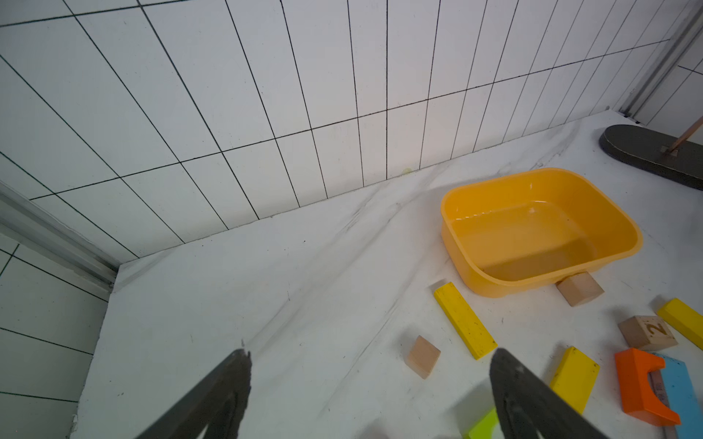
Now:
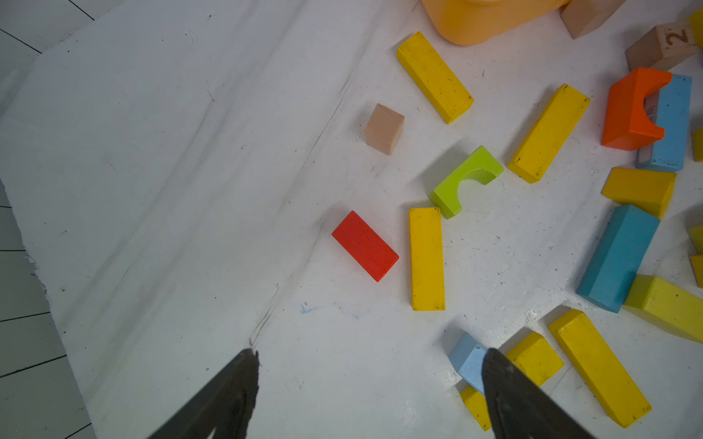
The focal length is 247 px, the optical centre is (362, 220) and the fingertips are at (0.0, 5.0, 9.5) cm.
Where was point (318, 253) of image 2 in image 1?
out of view
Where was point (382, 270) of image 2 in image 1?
out of view
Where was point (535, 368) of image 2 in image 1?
out of view
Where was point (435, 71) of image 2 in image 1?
[463, 314]
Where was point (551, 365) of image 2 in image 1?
out of view
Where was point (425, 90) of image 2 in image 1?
[456, 327]
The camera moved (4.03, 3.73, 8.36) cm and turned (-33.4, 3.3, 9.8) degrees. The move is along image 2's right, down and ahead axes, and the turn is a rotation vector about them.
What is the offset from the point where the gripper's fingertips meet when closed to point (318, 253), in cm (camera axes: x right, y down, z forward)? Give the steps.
Match in image 1: out of view, so can't triangulate
Depth by eye ≈ 25.3 cm
Right of the camera ≈ -4.5 cm
Down from the camera ≈ 3.2 cm
From the fingertips = (right, down, depth) - fingertips = (-4.5, 3.2, 25.3) - (0.0, 5.0, 9.5) = (-4.5, -1.8, 15.8) cm
Between the fingers? no
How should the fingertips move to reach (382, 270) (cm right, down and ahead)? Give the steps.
Match in image 1: out of view, so can't triangulate
Depth by eye ≈ 22.0 cm
Right of the camera ≈ 1.8 cm
Down from the camera ≈ 4.2 cm
From the fingertips = (right, down, depth) - fingertips = (1.8, 4.2, 22.0) - (0.0, 5.0, 9.5) = (1.8, -0.8, 12.5) cm
Between the fingers? no
